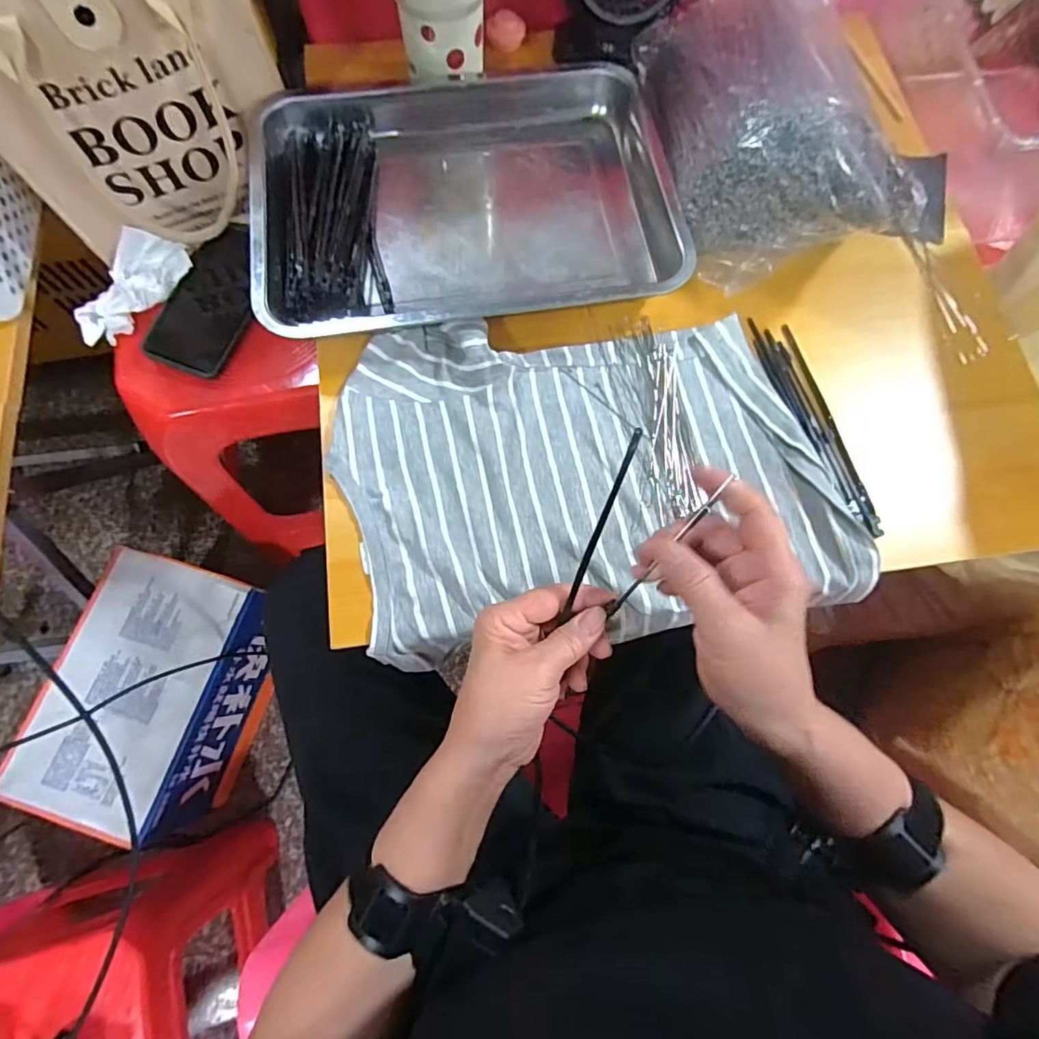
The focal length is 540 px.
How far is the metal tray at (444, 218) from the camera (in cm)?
46.9
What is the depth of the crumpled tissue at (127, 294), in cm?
52.3
